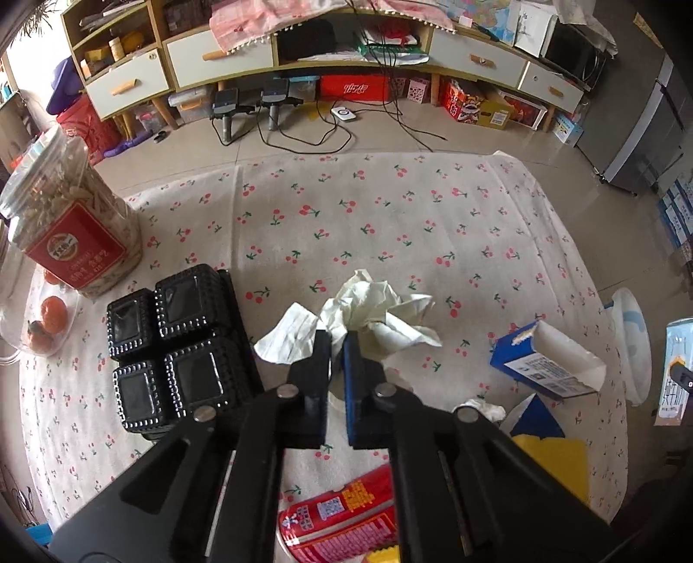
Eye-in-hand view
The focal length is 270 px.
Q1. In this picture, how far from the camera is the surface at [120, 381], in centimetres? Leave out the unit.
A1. 12.5

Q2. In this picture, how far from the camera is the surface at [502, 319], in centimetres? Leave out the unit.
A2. 19.1

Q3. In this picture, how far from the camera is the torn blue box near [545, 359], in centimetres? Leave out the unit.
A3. 12.2

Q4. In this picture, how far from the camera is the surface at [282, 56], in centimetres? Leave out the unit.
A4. 69.9

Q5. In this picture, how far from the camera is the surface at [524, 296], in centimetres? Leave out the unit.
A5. 19.9

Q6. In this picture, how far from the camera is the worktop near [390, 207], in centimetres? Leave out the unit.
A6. 23.8

